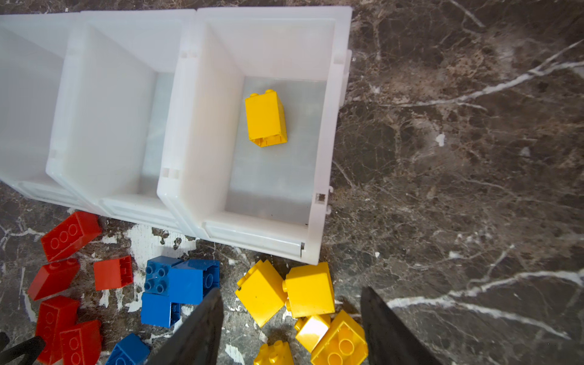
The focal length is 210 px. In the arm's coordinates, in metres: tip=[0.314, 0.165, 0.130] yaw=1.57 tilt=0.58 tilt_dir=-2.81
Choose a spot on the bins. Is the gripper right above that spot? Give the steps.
Bins: at (202, 104)
Going straight down, the gripper lands at: (308, 255)
Offset right in the picture ≈ -0.082 m
Offset up in the picture ≈ 0.116 m
Picture right, in the arm's axes = (cos(yaw), sin(yaw)) = (cos(1.57), sin(1.57)) = (0.001, 1.000)
Picture up, in the arm's axes = (-sin(yaw), cos(yaw)) = (-1.000, 0.001)
Move = offset right * picture right + offset up * picture up = -0.082 * (0.001, 1.000) + 0.116 * (-1.000, 0.001) = (-0.116, -0.082) m
Target = tip + move = (0.314, 0.165) + (-0.116, -0.082) = (0.198, 0.083) m
Length of the move = sqrt((-0.116)^2 + (-0.082)^2) = 0.142 m
Lined up (within 0.02 m)? 0.142 >= 0.02, so no
